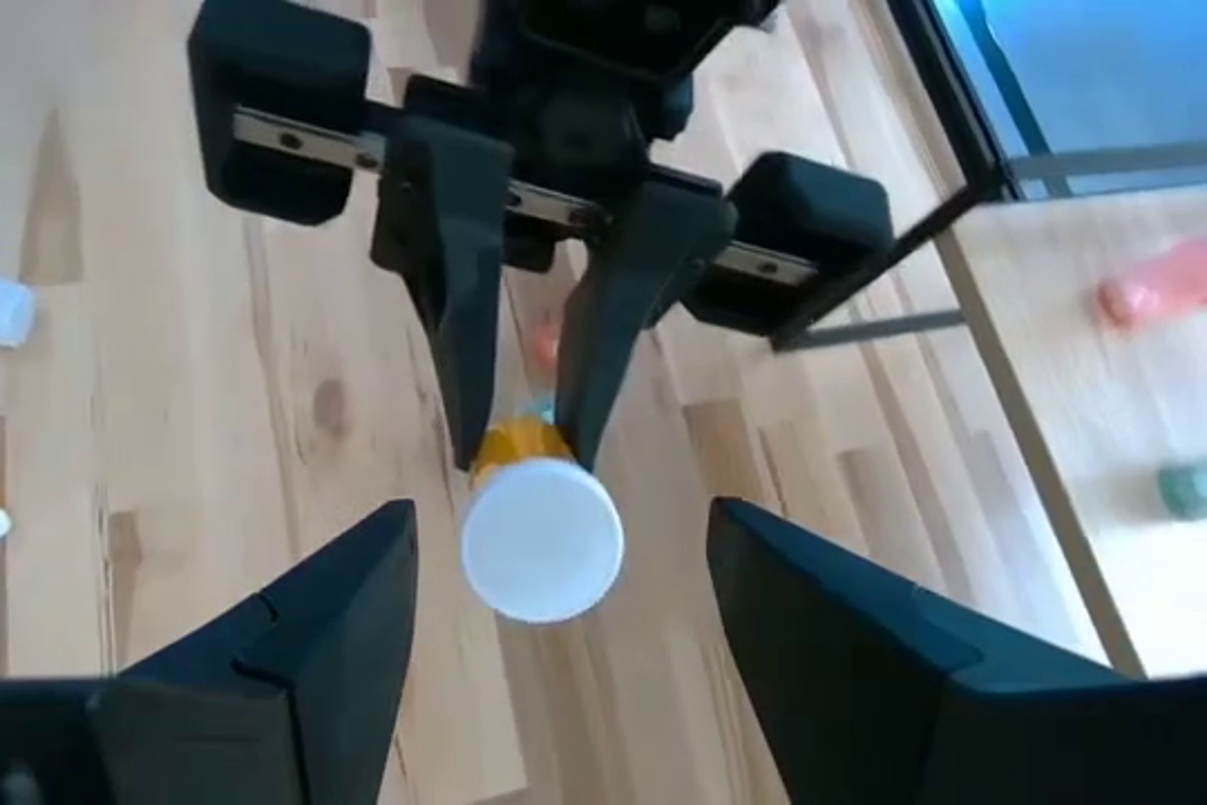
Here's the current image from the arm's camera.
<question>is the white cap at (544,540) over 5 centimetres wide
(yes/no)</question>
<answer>no</answer>
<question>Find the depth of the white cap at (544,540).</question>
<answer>4.6 inches</answer>
